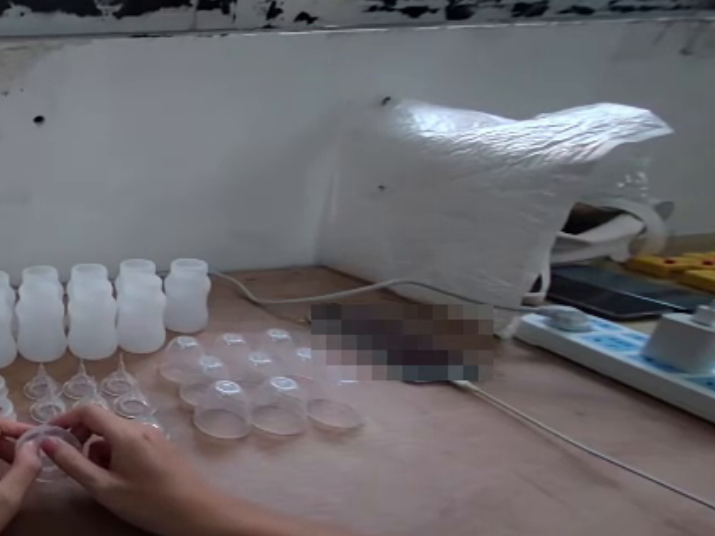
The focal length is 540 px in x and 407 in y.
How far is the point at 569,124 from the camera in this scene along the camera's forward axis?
702 millimetres

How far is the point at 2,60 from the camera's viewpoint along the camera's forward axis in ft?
1.715

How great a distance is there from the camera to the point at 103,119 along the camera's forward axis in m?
0.630

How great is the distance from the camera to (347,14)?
2.782 ft

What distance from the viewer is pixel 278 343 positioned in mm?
551

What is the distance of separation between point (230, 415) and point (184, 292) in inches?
7.51

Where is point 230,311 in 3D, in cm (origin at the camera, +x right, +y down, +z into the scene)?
(-12.8, 7.1, 69.6)

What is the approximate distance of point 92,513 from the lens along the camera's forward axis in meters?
0.320

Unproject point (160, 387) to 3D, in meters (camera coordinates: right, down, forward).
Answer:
(-0.151, 0.146, 0.489)

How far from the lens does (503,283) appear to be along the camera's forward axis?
0.724 m

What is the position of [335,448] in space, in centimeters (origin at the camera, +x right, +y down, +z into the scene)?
(-1.2, 18.1, 47.4)

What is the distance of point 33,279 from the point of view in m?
0.482

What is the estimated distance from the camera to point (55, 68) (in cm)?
56.4
